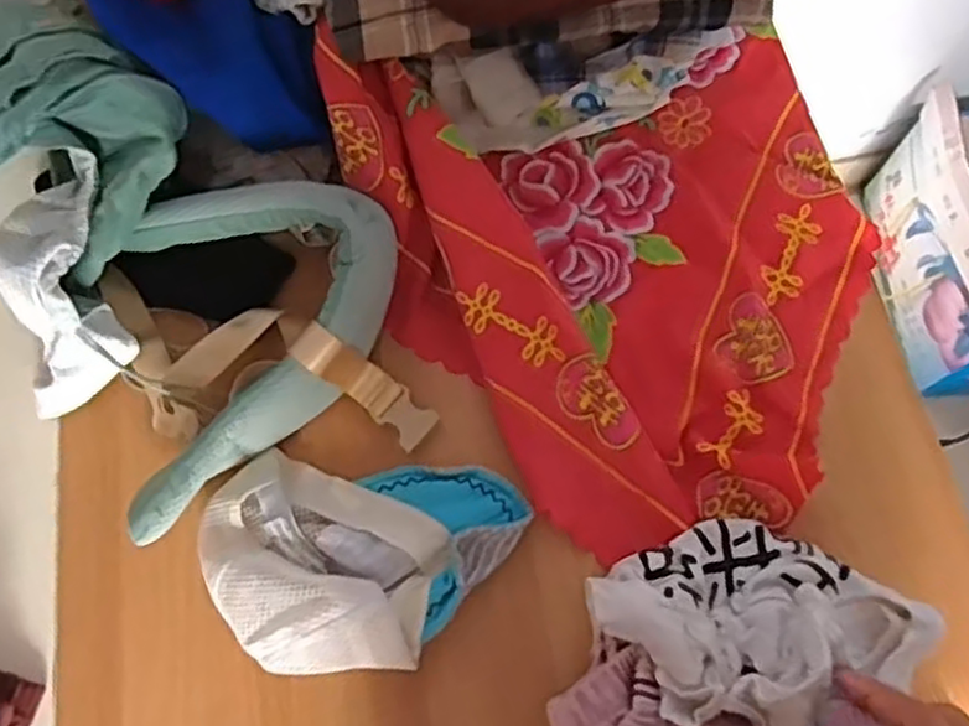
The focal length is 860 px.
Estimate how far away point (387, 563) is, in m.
0.53
